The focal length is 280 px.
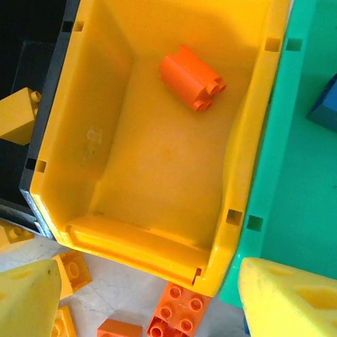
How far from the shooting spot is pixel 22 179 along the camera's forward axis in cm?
16.4

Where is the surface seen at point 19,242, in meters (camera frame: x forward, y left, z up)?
(0.229, 0.130, -0.065)

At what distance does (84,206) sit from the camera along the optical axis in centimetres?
20.9

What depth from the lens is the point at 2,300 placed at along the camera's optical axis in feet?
0.200

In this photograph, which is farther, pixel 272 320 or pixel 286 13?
pixel 286 13

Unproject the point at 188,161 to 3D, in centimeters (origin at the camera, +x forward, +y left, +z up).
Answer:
(22.0, -1.5, 0.6)

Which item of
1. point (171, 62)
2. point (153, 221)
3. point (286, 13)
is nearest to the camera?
point (286, 13)

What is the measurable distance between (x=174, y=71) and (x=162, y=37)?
0.027 meters

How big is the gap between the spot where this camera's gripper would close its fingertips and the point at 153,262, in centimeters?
9.3

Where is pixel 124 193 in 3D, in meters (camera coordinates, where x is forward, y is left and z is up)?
(0.227, 0.037, -0.021)

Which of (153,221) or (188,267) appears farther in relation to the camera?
(153,221)

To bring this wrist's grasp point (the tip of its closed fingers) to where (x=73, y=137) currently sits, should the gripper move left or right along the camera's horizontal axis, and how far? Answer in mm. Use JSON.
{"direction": "left", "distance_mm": 55}

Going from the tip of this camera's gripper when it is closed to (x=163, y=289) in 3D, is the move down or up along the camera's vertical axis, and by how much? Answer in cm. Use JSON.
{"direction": "down", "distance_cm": 6.1}

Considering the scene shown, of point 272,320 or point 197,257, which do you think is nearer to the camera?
point 272,320

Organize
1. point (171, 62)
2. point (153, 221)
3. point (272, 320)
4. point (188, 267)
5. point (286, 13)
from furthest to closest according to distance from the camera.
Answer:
point (153, 221)
point (171, 62)
point (188, 267)
point (286, 13)
point (272, 320)

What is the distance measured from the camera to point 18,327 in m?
0.062

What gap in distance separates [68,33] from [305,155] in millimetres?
180

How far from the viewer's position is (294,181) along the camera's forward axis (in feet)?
0.671

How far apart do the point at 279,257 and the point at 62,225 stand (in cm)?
15.4

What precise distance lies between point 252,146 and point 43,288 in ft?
0.360

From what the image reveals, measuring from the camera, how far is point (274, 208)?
0.205 m

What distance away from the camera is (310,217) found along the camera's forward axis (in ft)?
0.659

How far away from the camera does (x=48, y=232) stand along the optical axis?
19.5cm

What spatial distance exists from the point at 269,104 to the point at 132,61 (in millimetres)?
136

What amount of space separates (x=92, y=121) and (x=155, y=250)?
98 mm

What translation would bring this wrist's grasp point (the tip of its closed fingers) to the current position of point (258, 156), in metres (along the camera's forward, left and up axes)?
(0.047, -0.051, 0.041)

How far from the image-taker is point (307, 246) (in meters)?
0.199
